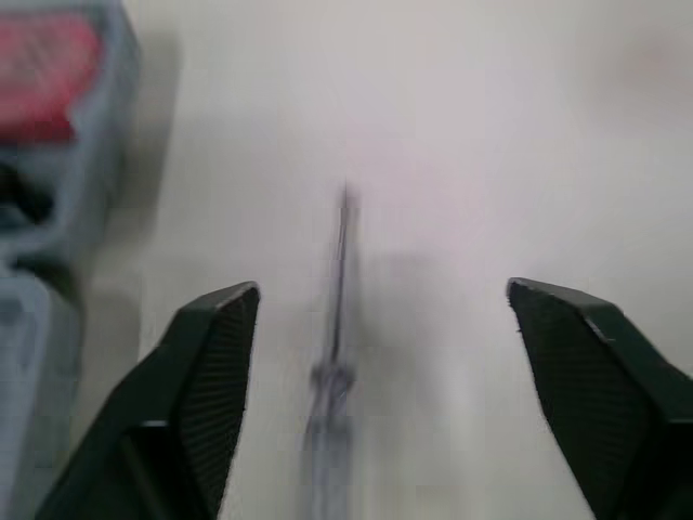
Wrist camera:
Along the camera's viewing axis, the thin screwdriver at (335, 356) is 12.6 centimeters out.
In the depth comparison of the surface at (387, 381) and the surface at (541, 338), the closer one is the surface at (541, 338).
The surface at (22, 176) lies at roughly 15.0 centimeters from the camera.
